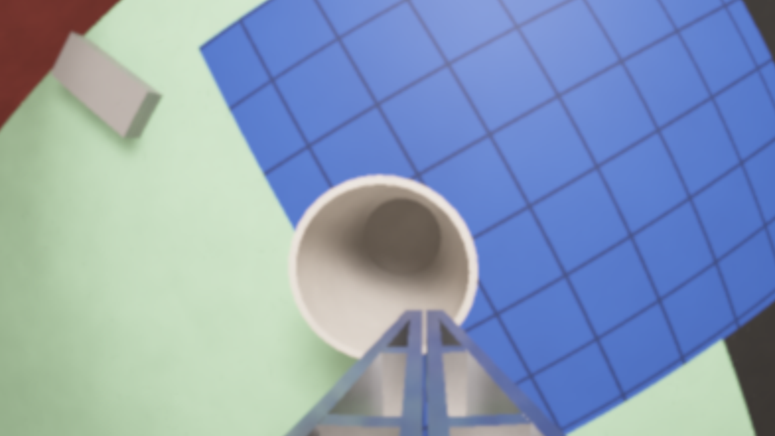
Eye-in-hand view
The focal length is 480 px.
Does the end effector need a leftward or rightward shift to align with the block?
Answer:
left
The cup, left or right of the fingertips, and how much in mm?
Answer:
left: 28
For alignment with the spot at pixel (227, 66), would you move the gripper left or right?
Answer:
left
